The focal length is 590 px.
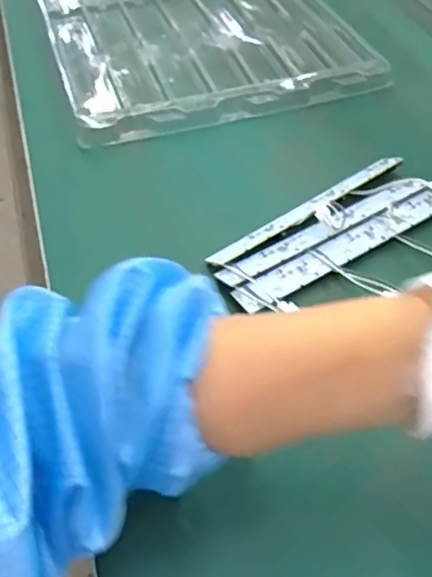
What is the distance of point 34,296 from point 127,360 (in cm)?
5.9

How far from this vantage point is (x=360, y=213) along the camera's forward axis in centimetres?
45.7

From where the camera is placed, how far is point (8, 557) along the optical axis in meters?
0.235

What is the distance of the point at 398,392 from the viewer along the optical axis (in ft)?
0.846

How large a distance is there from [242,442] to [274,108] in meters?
0.385

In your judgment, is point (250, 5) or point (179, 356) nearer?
point (179, 356)

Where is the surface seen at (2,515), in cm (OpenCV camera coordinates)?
(-8.1, 8.6, 23.4)

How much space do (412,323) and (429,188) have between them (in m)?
0.259

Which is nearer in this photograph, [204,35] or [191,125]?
[191,125]

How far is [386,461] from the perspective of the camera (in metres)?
0.329

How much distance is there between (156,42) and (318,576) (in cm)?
54.4

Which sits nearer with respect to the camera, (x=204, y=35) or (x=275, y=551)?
(x=275, y=551)

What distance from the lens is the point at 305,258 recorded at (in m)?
0.433

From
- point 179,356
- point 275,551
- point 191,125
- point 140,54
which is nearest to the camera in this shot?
point 179,356

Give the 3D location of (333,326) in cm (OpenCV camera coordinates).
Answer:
(5.3, 1.7, 26.6)

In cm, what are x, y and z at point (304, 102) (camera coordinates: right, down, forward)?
(8.7, -18.3, 57.6)

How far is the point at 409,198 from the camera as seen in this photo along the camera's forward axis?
470mm

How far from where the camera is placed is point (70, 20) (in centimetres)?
66.5

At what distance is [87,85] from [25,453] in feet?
1.486

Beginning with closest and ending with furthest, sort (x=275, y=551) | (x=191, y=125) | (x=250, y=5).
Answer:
(x=275, y=551)
(x=191, y=125)
(x=250, y=5)

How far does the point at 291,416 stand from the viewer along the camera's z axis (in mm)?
270

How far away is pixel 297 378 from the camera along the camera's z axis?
0.870 ft
